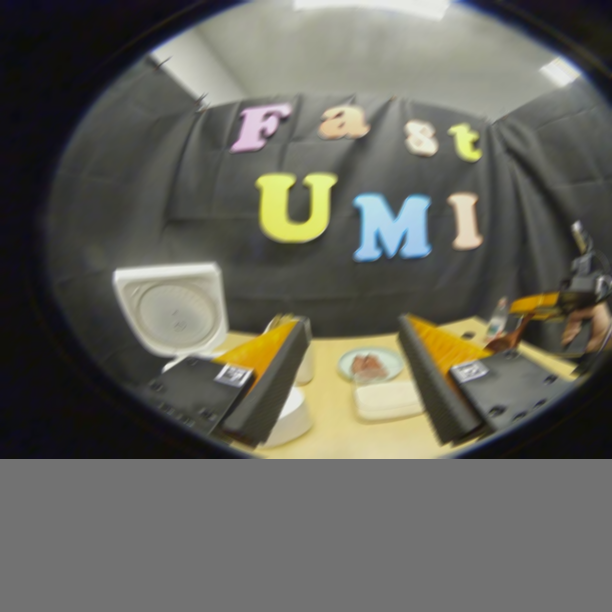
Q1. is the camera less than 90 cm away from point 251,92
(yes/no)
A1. no

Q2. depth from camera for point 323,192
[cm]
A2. 88.0

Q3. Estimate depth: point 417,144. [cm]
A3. 83.5

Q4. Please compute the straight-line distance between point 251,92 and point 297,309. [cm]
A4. 289.1

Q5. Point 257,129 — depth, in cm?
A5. 94.6

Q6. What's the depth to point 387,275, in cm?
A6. 82.4

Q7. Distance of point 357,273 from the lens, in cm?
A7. 84.5

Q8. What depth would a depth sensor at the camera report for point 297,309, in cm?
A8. 86.4

